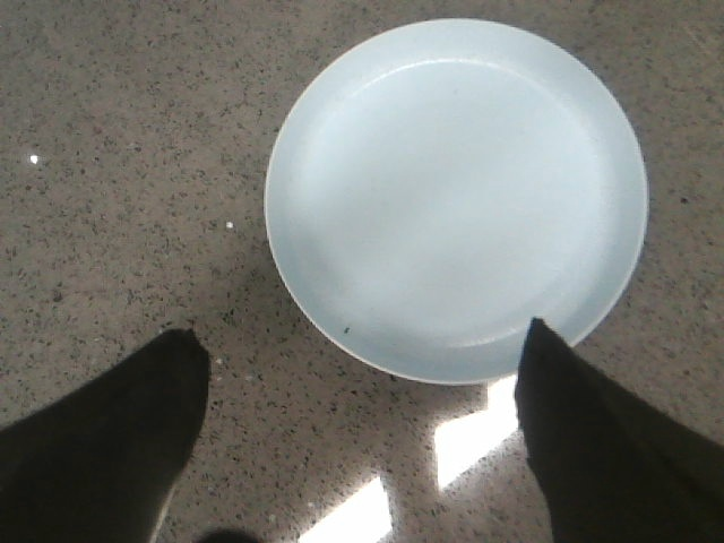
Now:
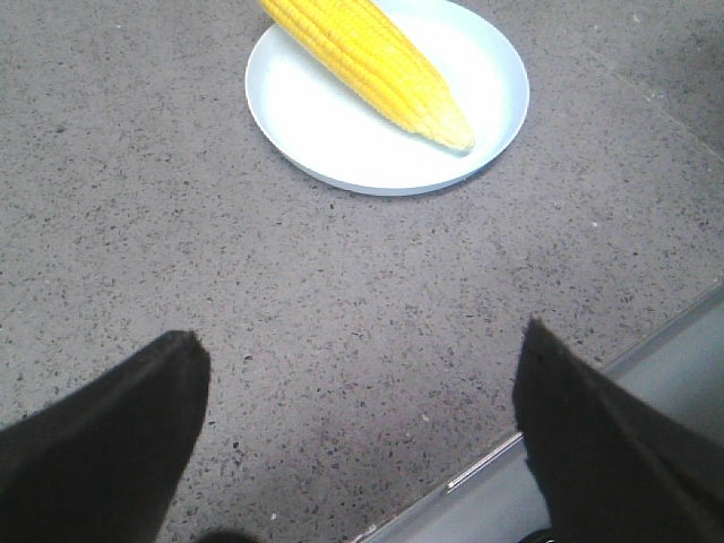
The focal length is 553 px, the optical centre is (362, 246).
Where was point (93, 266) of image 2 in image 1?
hidden
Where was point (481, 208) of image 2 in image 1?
hidden
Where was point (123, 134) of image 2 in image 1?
[132, 297]
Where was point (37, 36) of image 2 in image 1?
out of view
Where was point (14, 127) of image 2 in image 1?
[4, 299]
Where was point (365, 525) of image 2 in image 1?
out of view
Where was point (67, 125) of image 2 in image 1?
[64, 290]
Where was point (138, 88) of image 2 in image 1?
[134, 220]
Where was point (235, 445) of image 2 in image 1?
out of view
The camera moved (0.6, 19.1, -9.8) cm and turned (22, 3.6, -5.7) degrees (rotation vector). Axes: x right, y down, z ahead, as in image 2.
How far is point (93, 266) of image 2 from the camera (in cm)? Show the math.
In image 1: hidden, so can't triangulate
Estimated depth ≈ 30.3 cm
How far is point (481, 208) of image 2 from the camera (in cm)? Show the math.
In image 1: hidden, so can't triangulate
Estimated depth ≈ 33.2 cm
